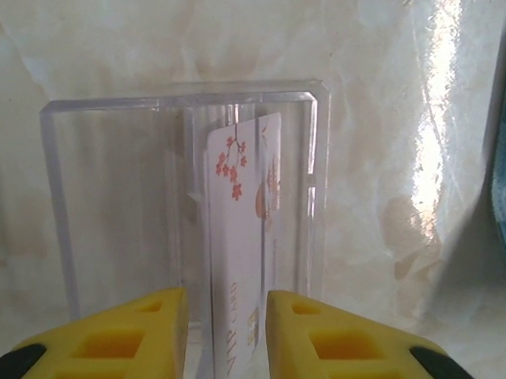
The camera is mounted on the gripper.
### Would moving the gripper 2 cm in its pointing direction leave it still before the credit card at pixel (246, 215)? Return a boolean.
true

